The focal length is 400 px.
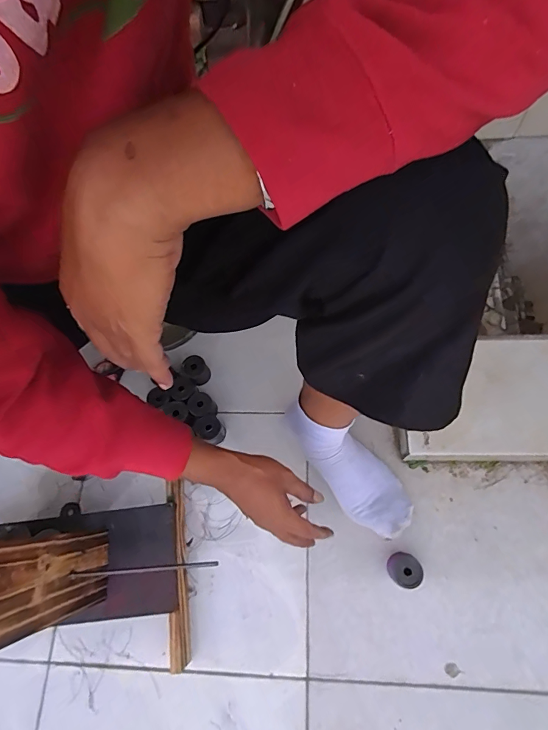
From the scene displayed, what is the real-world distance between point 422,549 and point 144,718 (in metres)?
0.487

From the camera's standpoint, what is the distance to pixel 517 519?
64.1 cm

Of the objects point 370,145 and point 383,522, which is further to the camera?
point 383,522

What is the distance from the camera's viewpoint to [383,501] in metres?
0.615

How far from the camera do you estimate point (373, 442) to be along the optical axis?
0.697 metres

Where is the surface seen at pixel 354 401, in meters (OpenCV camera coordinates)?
(0.082, 0.037, 0.409)

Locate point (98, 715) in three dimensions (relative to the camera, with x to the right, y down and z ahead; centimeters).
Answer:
(-26.0, 52.1, 59.6)

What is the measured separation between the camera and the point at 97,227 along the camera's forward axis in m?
0.211

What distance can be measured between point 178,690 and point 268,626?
0.161m

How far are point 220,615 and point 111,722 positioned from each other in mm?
210

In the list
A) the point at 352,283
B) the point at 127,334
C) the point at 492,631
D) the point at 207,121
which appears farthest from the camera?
the point at 492,631

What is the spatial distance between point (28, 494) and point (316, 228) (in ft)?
2.479

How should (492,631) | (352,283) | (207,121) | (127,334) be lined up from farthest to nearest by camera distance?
1. (492,631)
2. (352,283)
3. (127,334)
4. (207,121)

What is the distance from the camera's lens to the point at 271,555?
2.131ft

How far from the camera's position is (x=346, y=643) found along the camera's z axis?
602 mm

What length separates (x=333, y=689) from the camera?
0.580 m

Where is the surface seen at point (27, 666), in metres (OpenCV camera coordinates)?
(-0.378, 0.461, 0.613)

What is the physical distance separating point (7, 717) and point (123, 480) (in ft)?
1.200

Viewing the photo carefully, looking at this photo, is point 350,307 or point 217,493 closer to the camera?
point 350,307

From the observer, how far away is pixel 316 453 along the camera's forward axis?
0.589 meters

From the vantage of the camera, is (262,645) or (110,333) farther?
(262,645)

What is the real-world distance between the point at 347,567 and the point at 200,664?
0.264m

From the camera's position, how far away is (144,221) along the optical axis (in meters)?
0.205
